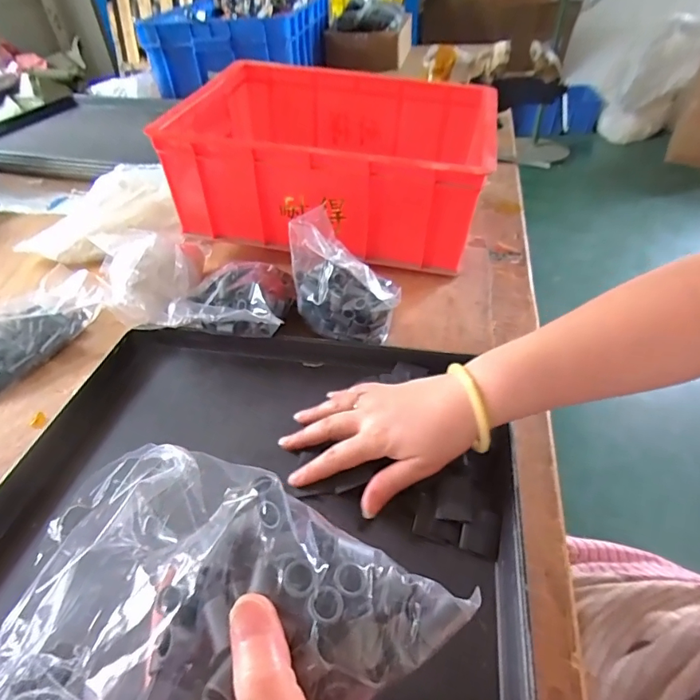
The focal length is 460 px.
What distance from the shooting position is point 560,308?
1.757 metres

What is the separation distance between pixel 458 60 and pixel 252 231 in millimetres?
664

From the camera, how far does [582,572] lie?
1.448 ft

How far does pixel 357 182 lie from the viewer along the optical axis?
1.719 feet

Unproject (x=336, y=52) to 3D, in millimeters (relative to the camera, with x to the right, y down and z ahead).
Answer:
(-42, -956, 1481)

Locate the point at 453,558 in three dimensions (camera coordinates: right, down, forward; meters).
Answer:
(0.077, 0.155, 0.342)

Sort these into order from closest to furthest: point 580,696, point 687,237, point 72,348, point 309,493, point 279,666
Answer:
point 279,666
point 580,696
point 309,493
point 72,348
point 687,237

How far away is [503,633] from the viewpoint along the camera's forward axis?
0.287m

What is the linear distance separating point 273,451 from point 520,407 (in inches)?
8.14

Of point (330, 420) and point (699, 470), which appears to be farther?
point (699, 470)

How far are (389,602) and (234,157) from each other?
0.514m

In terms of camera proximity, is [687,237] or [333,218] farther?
[687,237]

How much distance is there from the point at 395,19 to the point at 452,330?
1405 mm

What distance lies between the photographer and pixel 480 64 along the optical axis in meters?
0.962

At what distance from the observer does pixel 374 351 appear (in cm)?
46.6

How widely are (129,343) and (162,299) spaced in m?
0.059

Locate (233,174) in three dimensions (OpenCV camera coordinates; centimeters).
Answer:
(-14.1, -21.4, 56.1)

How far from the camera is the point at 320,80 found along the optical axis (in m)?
0.706

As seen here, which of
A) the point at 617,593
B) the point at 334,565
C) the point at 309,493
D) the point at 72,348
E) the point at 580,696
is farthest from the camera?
the point at 72,348

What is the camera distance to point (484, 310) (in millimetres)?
540

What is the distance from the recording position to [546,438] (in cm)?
41.9

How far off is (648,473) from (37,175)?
159.9cm
